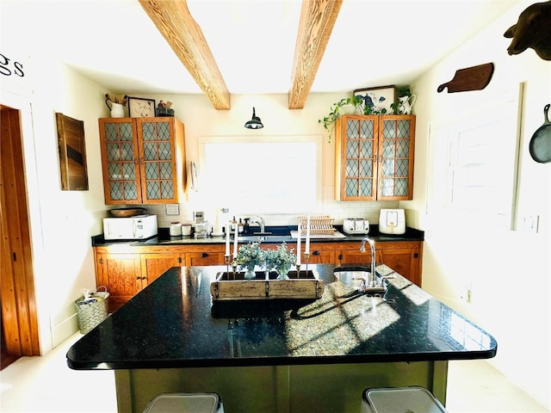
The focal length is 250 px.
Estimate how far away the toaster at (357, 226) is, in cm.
321.3
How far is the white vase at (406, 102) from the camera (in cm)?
304.3
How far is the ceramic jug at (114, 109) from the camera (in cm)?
304.3
